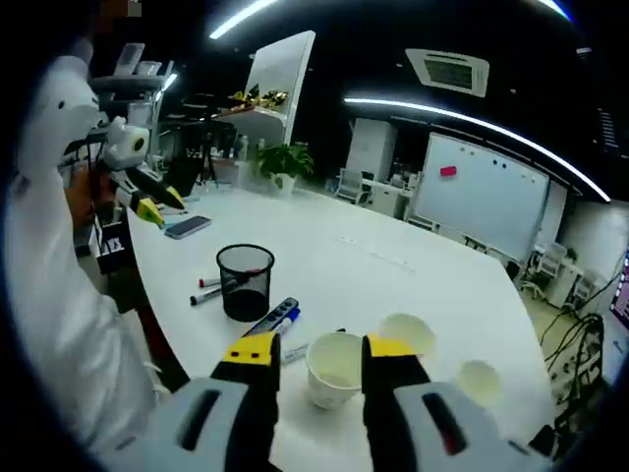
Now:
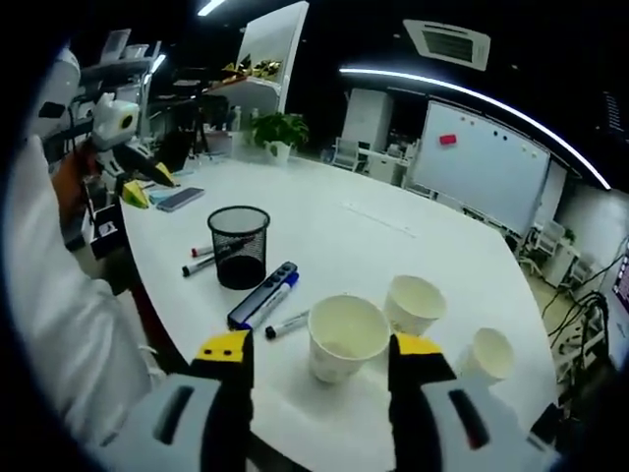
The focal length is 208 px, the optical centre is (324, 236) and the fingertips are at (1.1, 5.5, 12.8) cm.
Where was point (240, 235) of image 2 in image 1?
[246, 273]
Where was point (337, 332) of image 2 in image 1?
[334, 366]
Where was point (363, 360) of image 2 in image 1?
[356, 389]
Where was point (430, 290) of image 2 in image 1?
[422, 327]
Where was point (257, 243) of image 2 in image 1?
[262, 279]
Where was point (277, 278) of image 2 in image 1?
[280, 313]
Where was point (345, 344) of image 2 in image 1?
[341, 376]
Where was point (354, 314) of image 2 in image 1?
[350, 350]
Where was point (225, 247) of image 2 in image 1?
[231, 280]
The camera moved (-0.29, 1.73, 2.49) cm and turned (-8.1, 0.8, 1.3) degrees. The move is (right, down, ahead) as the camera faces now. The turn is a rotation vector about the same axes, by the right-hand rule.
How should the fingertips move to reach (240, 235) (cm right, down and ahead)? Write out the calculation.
Same point in image 1: (246, 273)
Lens distortion: too large to triangulate
Depth ~ 23.9 cm
Right of the camera ~ -10.2 cm
Down from the camera ~ -0.1 cm
Offset = (right, down, depth) - fingertips = (-10.2, -0.1, 23.9) - (1.1, 5.5, 12.8) = (-11.3, -5.6, 11.1) cm
If I closed now, would that point be between the fingertips? no
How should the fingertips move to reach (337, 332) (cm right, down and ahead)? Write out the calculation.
Same point in image 1: (334, 366)
Lens distortion: too large to triangulate
Depth ~ 21.5 cm
Right of the camera ~ 1.5 cm
Down from the camera ~ 10.8 cm
Offset = (right, down, depth) - fingertips = (1.5, 10.8, 21.5) - (1.1, 5.5, 12.8) = (0.4, 5.3, 8.7) cm
If I closed now, would that point be between the fingertips? no
